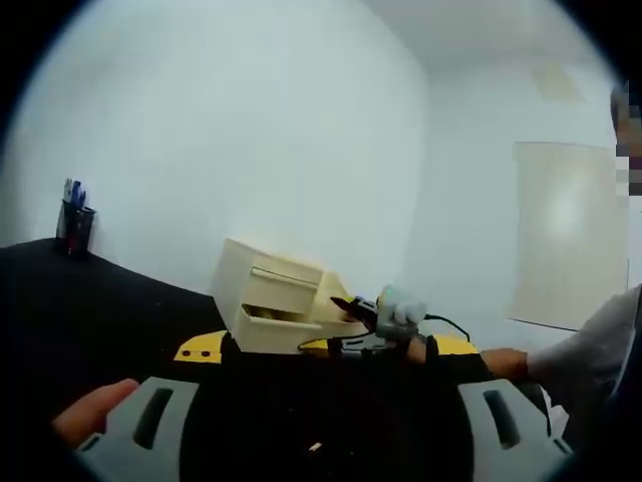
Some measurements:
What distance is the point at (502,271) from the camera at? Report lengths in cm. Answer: Estimated at 56.9 cm.
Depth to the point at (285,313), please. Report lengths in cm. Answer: About 36.9 cm from the camera.
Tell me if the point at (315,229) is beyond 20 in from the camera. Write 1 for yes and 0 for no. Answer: 1
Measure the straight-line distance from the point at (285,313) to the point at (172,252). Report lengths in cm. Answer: About 29.1 cm apart.
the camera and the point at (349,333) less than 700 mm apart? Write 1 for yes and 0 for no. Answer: 1
